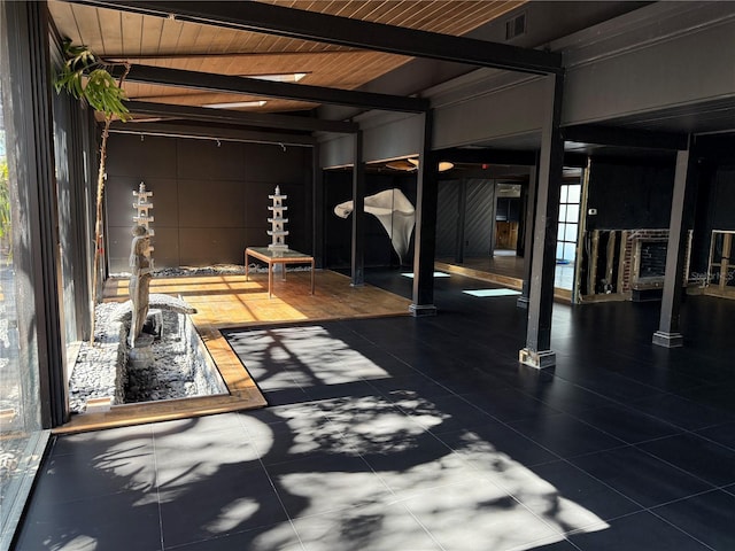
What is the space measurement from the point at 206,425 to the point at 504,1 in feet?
14.2

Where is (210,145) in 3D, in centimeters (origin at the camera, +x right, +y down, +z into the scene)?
(-340, -283, 1135)

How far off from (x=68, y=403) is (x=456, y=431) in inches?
106

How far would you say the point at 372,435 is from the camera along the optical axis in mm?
3520

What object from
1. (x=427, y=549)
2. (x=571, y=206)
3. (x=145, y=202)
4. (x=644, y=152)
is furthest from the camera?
(x=571, y=206)

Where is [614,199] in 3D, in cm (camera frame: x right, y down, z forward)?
(410, -127, 866)

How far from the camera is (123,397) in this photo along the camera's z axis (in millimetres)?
4824

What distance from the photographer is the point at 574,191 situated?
42.3ft

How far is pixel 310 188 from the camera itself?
12227 mm

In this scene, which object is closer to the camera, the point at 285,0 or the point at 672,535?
the point at 672,535

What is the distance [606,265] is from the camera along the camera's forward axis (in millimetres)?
8727

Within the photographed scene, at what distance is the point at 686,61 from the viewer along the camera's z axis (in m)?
3.67

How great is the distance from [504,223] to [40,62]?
1552 cm

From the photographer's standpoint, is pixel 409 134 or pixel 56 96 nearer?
pixel 56 96

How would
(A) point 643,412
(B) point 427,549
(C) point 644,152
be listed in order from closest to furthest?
(B) point 427,549 → (A) point 643,412 → (C) point 644,152

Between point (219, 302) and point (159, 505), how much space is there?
5308 millimetres

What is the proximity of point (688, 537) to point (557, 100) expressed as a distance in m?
3.59

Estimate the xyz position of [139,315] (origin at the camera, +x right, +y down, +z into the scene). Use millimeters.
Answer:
(-2595, 451, 5949)

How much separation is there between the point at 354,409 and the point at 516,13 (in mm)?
3856

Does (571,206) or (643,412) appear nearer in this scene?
(643,412)

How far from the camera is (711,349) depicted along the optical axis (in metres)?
5.79

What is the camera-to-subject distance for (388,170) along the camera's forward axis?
37.9 feet

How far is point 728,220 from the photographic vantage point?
909 cm
